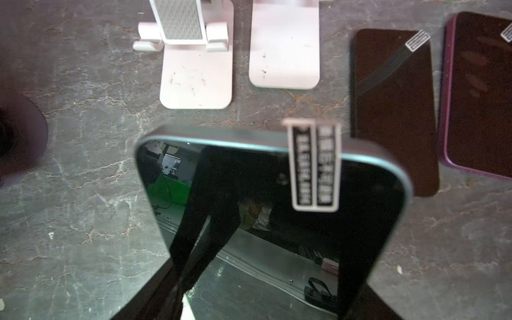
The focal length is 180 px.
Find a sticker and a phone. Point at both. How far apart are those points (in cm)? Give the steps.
Sticker: at (313, 136), depth ≈ 3.6 cm
Phone: at (392, 108), depth ≈ 16.4 cm
Difference across the image ≈ 12.1 cm
Depth difference = 16.4 - 3.6 = 12.8 cm
Distance = √(difference across the image² + depth difference²) = √(12.1² + 12.8²) = 17.6 cm
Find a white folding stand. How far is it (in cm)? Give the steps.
Location: (285, 32)
Edge pixels: (250, 44), (319, 44)
Span in the image = 319 - 250 = 69 px
True span ≈ 6.6 cm
Distance from the camera = focal length × true span / span in the image = 180 × 6.6 / 69 = 17.2 cm
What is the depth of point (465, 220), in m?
0.156
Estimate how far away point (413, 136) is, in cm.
16.0
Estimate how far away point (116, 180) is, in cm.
16.0
